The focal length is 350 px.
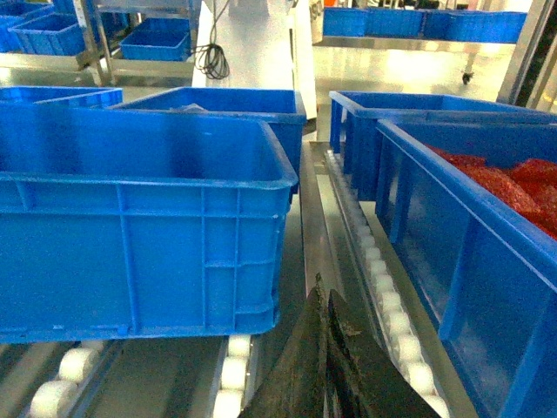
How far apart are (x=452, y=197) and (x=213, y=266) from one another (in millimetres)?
240

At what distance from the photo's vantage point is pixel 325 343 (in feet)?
0.248

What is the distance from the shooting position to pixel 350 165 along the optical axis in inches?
29.51

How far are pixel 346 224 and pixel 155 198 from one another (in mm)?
431

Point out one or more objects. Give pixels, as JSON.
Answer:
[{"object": "hanging coiled black cable", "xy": [211, 59]}, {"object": "white column", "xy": [249, 39]}]

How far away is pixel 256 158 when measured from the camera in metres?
0.586

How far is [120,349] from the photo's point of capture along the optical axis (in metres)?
0.363

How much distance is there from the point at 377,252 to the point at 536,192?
23.9 cm

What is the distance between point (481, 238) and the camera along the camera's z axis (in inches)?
11.18

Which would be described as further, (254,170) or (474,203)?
(254,170)

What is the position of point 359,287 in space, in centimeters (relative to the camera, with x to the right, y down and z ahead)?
(10.8, 10.3, 50.6)

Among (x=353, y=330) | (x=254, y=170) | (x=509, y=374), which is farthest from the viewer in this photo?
(x=254, y=170)

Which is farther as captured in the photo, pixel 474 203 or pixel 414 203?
pixel 414 203

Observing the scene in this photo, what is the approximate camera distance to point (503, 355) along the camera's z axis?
0.862 feet

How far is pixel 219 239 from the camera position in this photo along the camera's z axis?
29.8 centimetres

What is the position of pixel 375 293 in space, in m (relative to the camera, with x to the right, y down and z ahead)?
(0.119, 0.102, 0.461)

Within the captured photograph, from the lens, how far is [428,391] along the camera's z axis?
1.039 ft

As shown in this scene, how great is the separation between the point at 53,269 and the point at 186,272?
10.8cm
